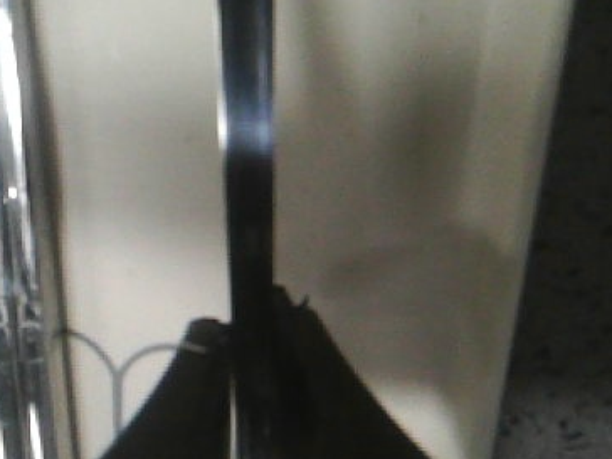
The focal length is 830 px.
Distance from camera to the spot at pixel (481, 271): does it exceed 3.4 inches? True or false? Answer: true
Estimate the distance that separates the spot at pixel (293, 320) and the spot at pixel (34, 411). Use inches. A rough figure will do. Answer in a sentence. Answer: The estimated distance from the spot at pixel (34, 411) to the spot at pixel (293, 320) is 3 inches.
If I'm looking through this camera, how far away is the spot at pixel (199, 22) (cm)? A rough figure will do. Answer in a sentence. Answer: The camera is separated from the spot at pixel (199, 22) by 12 centimetres.
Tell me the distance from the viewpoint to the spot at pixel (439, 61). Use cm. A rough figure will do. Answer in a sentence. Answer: The spot at pixel (439, 61) appears at a camera distance of 12 centimetres.
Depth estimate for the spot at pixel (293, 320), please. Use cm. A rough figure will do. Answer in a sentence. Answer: From the lens, the spot at pixel (293, 320) is about 11 centimetres away.
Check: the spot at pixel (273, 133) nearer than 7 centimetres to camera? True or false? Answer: false
